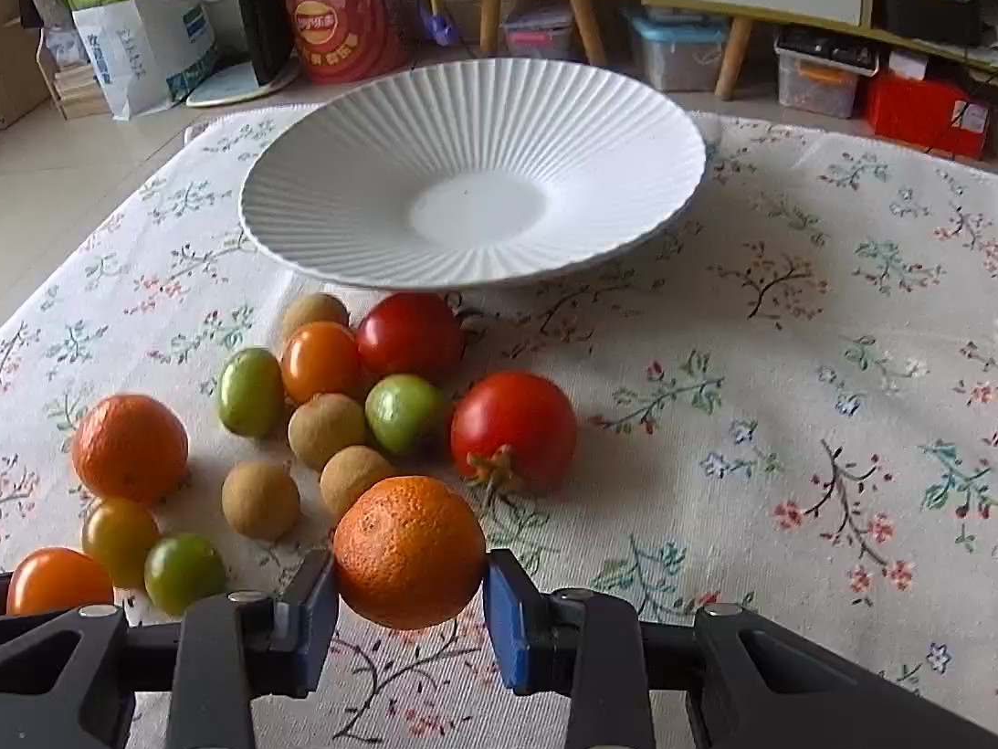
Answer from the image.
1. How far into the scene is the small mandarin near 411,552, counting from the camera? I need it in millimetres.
134 mm
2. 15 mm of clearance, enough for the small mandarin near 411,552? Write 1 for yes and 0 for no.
0
